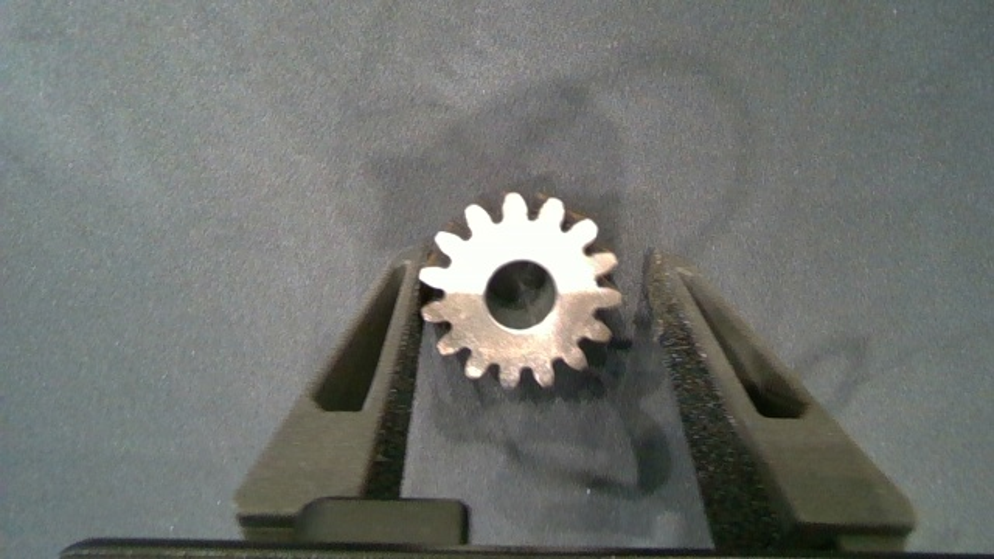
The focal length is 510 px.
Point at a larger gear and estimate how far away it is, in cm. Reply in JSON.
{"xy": [522, 258], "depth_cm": 11.0}
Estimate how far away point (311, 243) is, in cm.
12.8
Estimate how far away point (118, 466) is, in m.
0.14
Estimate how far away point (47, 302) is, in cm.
12.9
